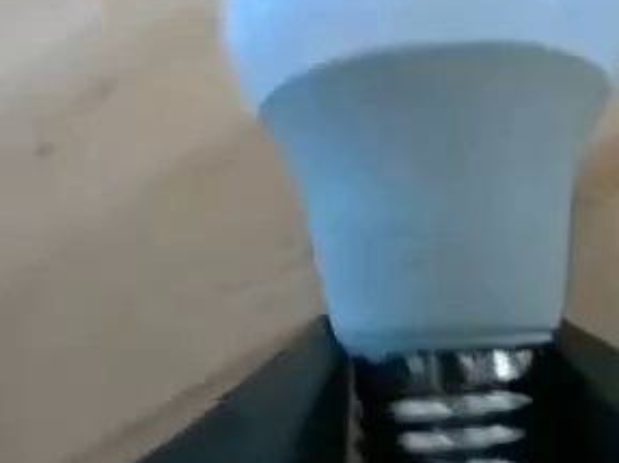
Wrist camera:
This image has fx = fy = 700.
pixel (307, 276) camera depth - 12.2 centimeters.
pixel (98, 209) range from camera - 14.1 centimeters.
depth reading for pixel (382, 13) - 7.5 centimeters.
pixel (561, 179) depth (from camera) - 8.5 centimeters.
